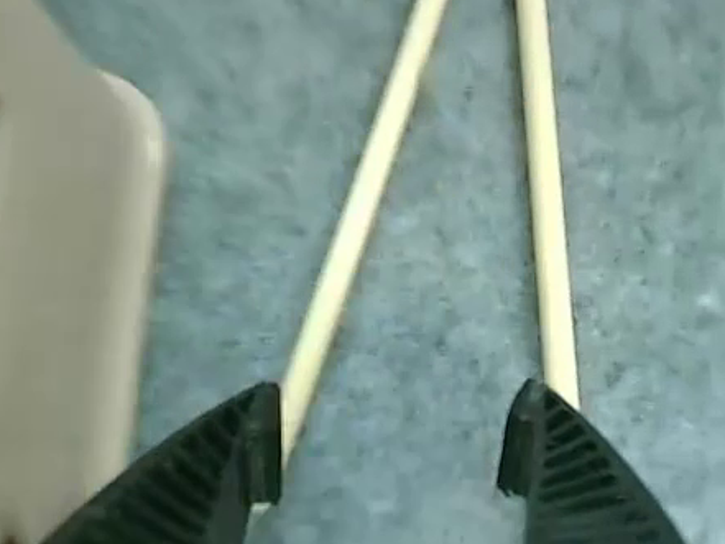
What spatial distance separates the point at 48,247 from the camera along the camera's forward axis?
11.9cm

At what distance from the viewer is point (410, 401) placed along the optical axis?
142 mm

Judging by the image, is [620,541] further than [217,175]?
No

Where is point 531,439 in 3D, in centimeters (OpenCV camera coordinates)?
(2.5, 2.5, 11.3)

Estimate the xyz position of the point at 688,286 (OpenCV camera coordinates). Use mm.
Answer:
(61, 3, 143)

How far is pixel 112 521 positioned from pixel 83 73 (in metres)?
0.079

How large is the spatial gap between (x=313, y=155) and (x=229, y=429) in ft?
0.214

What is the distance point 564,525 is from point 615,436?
0.048 m

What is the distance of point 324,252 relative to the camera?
0.493ft

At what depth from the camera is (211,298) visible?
150 mm

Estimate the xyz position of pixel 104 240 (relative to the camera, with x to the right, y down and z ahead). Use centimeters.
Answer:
(-4.9, -0.6, 13.9)

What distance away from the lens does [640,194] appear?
148 mm

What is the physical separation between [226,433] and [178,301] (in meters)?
0.045

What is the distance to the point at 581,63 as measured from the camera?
15.6 cm

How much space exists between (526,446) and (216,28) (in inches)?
4.42

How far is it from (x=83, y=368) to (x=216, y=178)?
49mm

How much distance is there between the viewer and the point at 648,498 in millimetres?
98

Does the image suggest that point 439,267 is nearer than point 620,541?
No

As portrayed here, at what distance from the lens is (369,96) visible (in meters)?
0.158

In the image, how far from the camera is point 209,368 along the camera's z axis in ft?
0.481

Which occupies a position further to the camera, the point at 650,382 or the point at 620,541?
the point at 650,382
